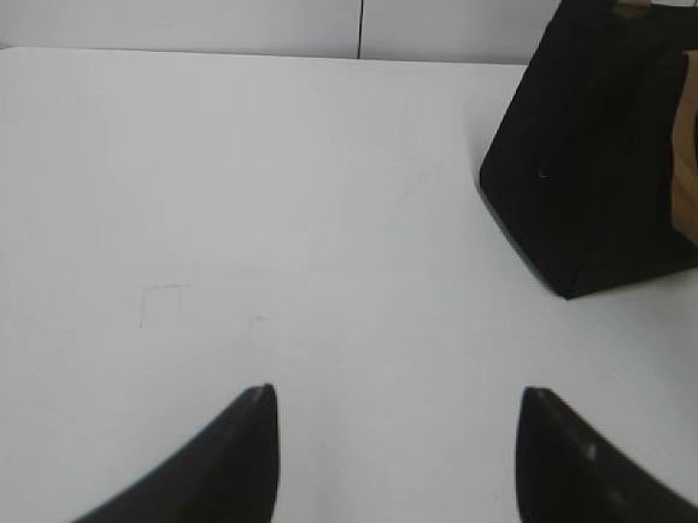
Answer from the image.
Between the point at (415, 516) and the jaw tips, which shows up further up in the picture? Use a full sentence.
In the picture, the jaw tips appear further up.

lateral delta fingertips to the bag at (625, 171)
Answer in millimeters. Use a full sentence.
The side-to-side move that centers the gripper on the bag at (625, 171) is 149 millimeters to the right.

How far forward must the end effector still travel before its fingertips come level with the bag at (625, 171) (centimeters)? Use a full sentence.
To be level with the bag at (625, 171), the gripper must still advance 28.4 centimeters.

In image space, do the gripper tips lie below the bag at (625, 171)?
Yes.

